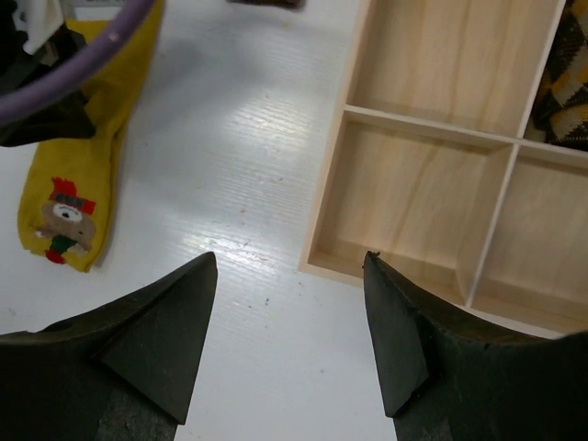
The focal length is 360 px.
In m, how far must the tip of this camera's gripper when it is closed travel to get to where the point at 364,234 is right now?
0.143

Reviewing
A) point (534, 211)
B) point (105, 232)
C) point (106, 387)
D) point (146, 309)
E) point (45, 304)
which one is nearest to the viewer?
point (106, 387)

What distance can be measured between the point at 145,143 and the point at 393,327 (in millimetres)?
282

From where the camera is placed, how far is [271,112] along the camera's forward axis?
0.289 m

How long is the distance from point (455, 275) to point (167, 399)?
0.227 m

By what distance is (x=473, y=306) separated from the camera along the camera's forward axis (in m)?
0.233

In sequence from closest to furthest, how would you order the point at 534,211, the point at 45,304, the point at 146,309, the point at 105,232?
1. the point at 146,309
2. the point at 534,211
3. the point at 105,232
4. the point at 45,304

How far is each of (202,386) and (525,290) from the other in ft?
0.919

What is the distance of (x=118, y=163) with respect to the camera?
31.8 cm

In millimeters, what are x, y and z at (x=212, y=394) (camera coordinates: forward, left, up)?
(323, 80, -158)

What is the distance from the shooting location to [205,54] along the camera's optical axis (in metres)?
0.294

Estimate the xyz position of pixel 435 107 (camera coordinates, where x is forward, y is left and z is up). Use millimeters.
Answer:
(263, -98, 81)

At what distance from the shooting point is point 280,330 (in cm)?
30.5

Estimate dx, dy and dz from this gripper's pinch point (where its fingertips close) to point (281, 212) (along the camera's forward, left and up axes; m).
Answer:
(0.146, 0.011, 0.023)

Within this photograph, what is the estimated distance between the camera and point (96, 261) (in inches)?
13.04

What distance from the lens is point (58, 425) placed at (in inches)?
2.37

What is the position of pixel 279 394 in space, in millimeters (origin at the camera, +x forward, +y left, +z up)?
(311, 19, -152)

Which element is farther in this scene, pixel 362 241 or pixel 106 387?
pixel 362 241

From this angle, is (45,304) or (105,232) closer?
(105,232)

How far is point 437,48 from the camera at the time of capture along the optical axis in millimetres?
259

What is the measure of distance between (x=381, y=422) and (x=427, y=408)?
26.2 centimetres

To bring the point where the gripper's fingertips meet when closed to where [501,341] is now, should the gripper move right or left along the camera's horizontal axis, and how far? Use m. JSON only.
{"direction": "right", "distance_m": 0.040}

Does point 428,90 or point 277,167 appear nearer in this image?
point 428,90

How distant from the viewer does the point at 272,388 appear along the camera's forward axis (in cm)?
31.2

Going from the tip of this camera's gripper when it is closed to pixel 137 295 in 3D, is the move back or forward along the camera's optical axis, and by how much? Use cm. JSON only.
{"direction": "back", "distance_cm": 5.0}

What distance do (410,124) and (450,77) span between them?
0.062 metres

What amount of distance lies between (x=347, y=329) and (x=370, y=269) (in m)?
0.176
